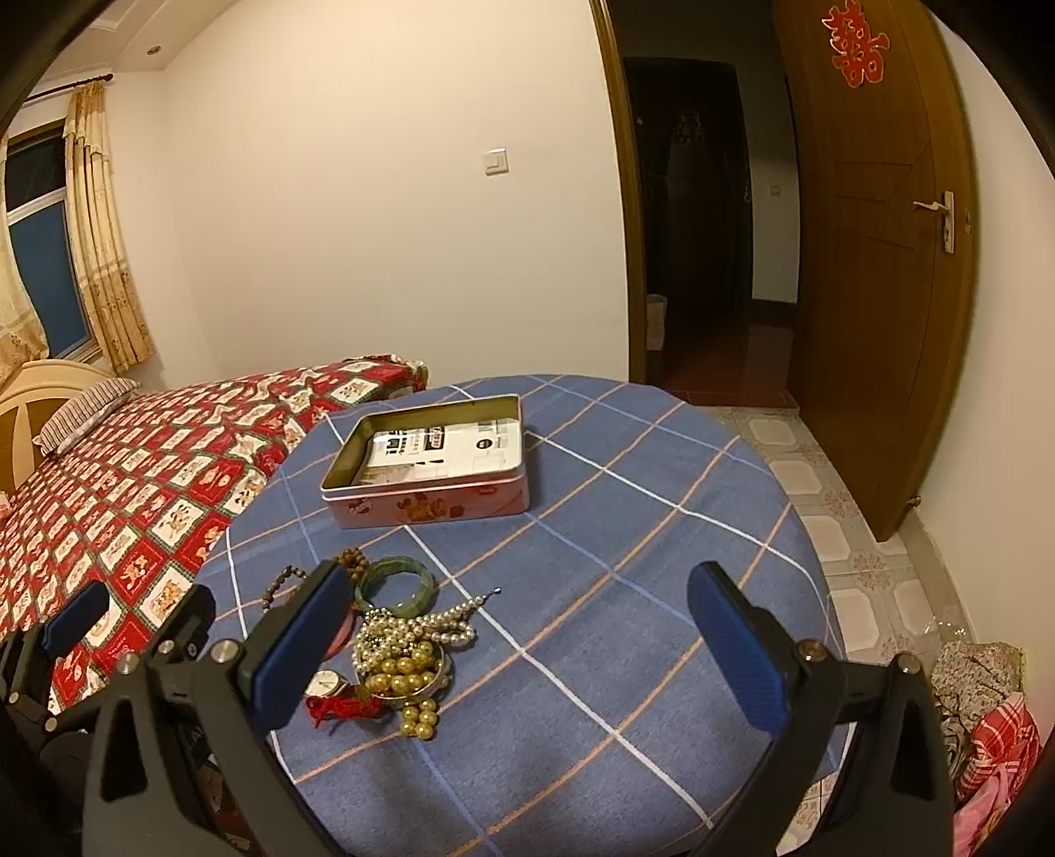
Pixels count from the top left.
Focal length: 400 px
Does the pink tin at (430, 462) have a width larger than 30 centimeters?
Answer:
no
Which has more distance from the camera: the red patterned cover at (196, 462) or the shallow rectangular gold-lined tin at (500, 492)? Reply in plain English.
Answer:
That would be the red patterned cover.
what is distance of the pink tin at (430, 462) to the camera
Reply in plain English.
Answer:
Estimated at 45 centimeters.
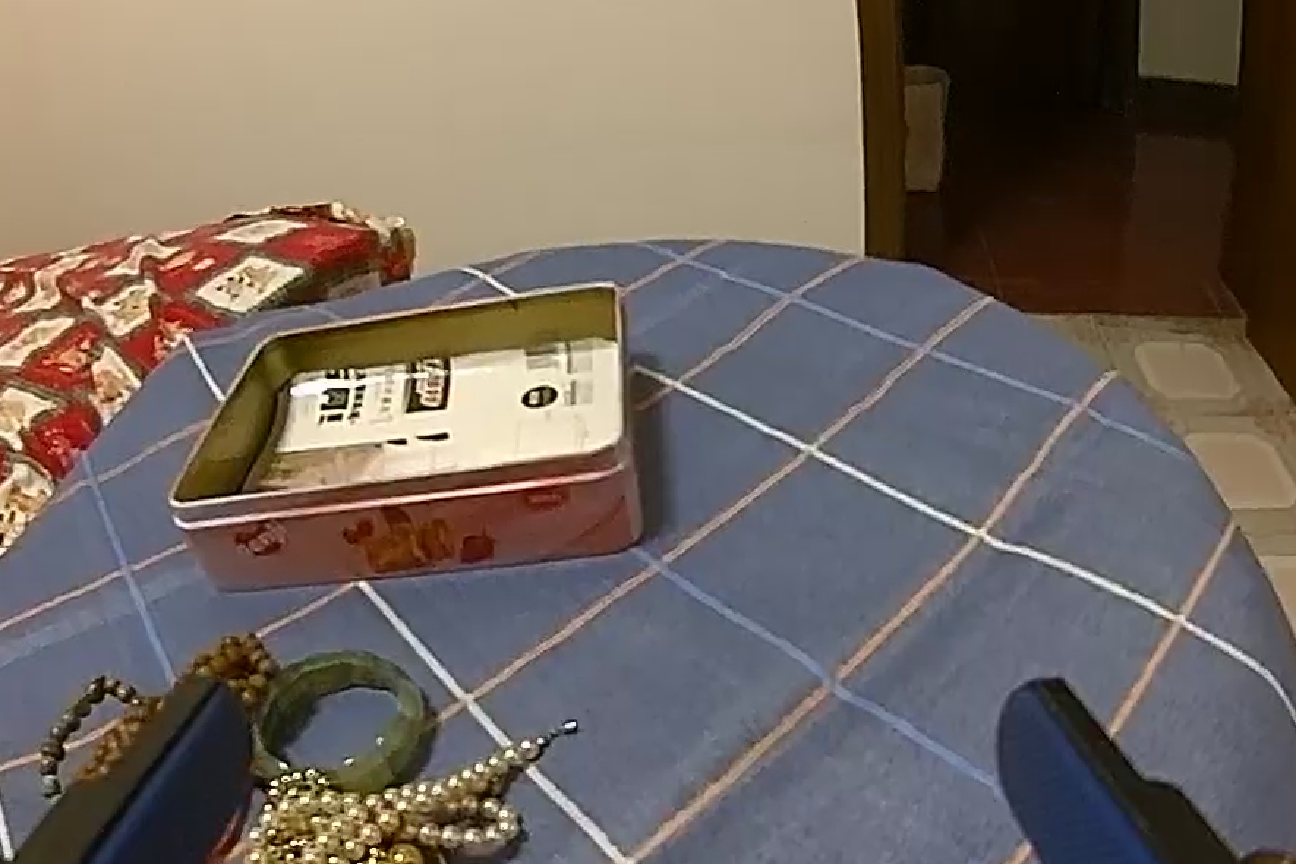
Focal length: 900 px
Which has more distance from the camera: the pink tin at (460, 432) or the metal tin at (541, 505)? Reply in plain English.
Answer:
That would be the pink tin.
